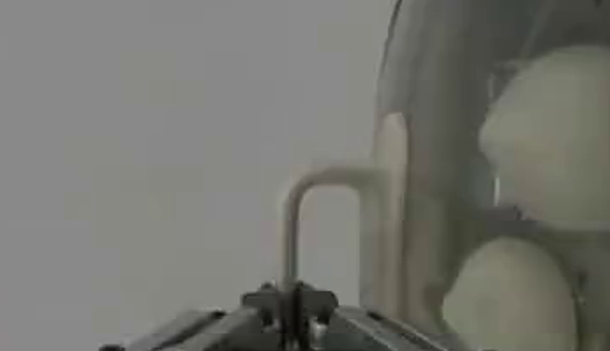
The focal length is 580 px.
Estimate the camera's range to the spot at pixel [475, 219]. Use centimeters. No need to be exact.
33 centimeters.

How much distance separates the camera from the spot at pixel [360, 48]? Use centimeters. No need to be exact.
About 53 centimeters from the camera.

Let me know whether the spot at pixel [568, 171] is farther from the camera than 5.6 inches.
yes

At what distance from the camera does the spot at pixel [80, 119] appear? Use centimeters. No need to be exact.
Roughly 50 centimeters from the viewpoint.

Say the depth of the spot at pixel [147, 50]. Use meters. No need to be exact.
Estimated at 0.50 meters.

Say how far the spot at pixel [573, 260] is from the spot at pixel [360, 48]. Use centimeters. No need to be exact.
Around 30 centimeters, point to point.

